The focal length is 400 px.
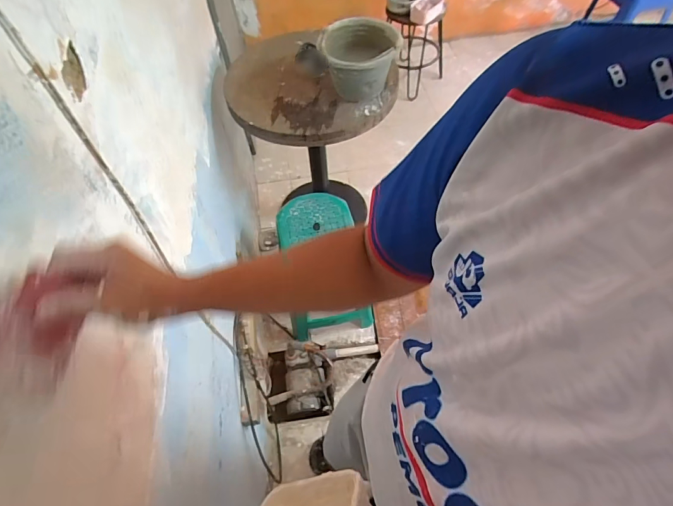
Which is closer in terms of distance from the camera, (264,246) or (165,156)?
(165,156)

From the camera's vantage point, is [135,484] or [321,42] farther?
[321,42]

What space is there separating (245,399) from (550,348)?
1.044 metres

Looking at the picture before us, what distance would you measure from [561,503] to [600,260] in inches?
5.24

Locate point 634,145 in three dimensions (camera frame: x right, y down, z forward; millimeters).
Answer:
(140, -51, 188)

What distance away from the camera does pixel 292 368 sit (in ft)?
5.105

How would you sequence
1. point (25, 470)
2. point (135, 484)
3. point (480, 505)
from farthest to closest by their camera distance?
point (135, 484)
point (25, 470)
point (480, 505)

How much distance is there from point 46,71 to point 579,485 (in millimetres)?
614

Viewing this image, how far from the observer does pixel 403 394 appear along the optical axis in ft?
1.198

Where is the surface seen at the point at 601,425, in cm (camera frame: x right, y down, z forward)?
(12.4, 8.0, 19.0)

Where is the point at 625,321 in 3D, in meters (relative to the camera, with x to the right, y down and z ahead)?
(0.127, 0.030, 0.178)

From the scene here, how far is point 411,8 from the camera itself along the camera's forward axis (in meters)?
2.063

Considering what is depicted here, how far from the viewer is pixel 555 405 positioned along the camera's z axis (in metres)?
0.209

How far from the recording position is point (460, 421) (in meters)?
0.284

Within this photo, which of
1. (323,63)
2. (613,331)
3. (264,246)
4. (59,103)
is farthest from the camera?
(264,246)

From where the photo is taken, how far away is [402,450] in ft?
1.199

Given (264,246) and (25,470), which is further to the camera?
(264,246)

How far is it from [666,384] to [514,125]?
0.476ft

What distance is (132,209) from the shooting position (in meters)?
0.624

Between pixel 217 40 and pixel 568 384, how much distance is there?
1.923 meters

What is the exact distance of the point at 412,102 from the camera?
251.0 cm

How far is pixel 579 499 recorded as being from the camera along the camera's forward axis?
0.207 metres

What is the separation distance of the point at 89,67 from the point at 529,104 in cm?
59.3
